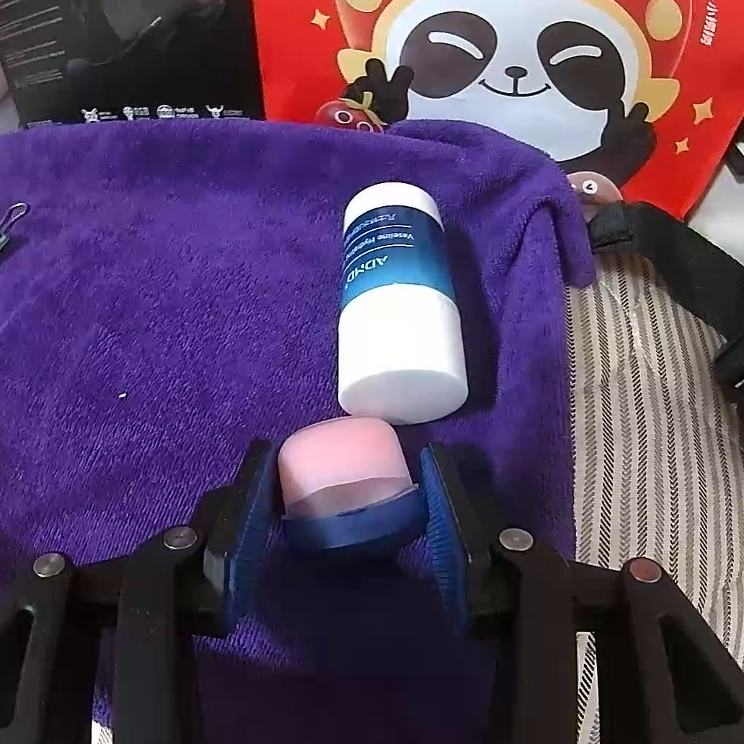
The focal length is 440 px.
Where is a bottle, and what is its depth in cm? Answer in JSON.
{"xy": [401, 337], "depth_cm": 11.2}
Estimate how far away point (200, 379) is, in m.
0.14
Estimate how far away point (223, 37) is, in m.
0.18
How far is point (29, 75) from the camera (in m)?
0.20
